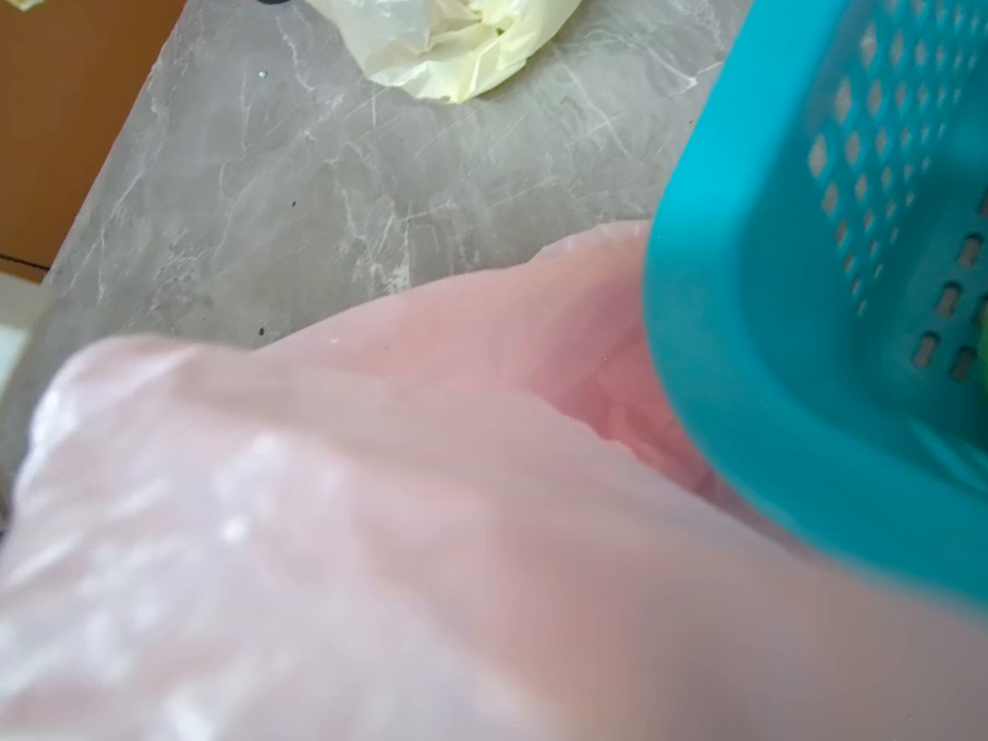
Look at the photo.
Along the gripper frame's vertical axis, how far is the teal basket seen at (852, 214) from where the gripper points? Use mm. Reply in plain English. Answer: Aligning the fingers with the teal basket, as seen in the wrist camera, takes a vertical move of 55mm up.
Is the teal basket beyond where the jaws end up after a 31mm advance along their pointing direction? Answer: Yes
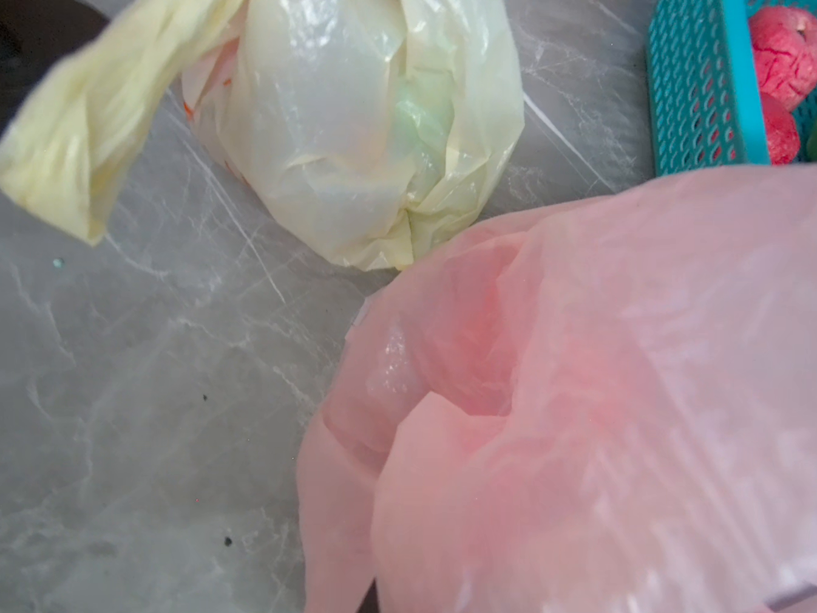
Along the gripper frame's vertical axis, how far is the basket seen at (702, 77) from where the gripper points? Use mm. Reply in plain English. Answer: Aligning the fingers with the basket, as seen in the wrist camera, takes a vertical move of 118mm up.
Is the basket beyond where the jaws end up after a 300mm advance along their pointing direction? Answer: No
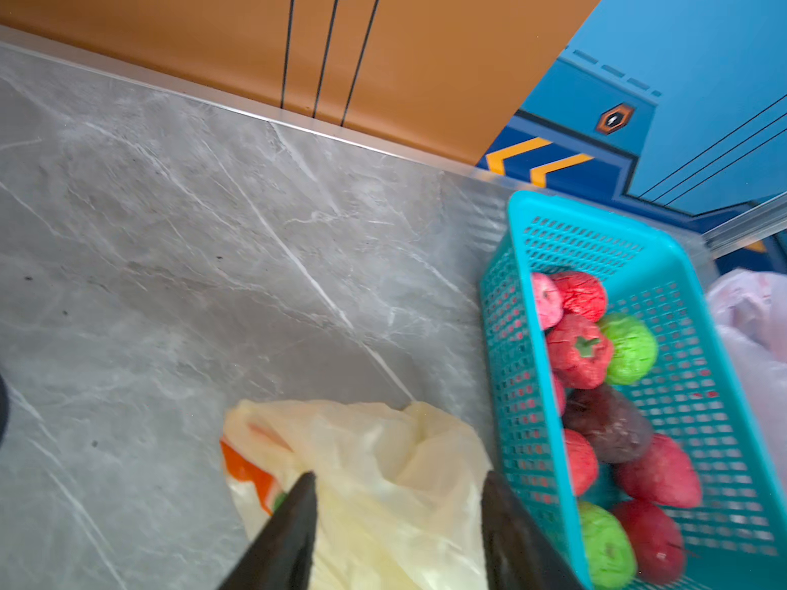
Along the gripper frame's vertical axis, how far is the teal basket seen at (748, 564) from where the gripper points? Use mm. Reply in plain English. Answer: Aligning the fingers with the teal basket, as seen in the wrist camera, takes a vertical move of 257mm down.
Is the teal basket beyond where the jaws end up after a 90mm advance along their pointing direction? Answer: Yes
